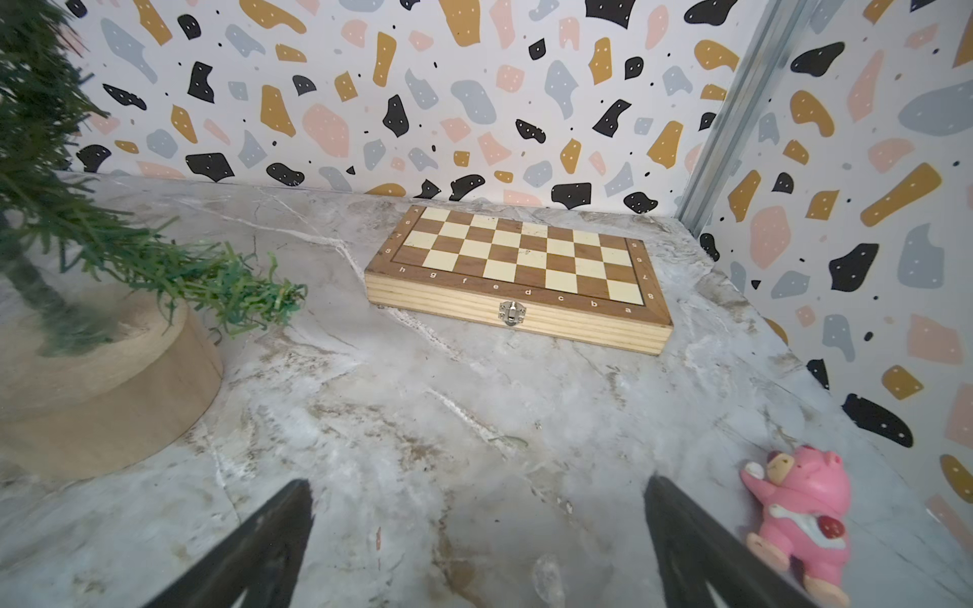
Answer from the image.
[request] The wooden chessboard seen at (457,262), the pink toy: which is nearer to the fingertips?
[reply] pink toy
